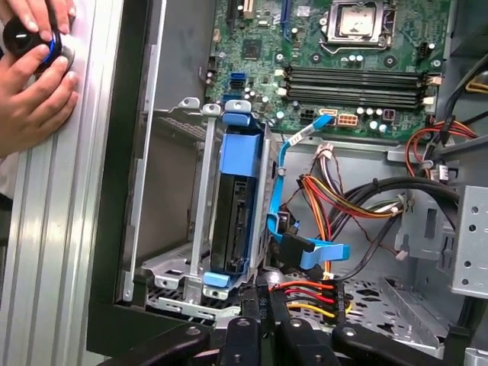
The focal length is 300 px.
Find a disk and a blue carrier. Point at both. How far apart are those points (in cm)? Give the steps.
Disk: pixel (235, 205), depth ≈ 20.3 cm
Blue carrier: pixel (228, 156), depth ≈ 20.0 cm
Gap in the image plane ≈ 3.3 cm
Depth gap = 20.3 - 20.0 = 0.3 cm
Total distance = √(gap in the image plane² + depth gap²) = √(3.3² + 0.3²) = 3.3 cm
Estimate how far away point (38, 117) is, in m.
0.384
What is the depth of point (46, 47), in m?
0.378
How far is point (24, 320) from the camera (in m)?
0.417
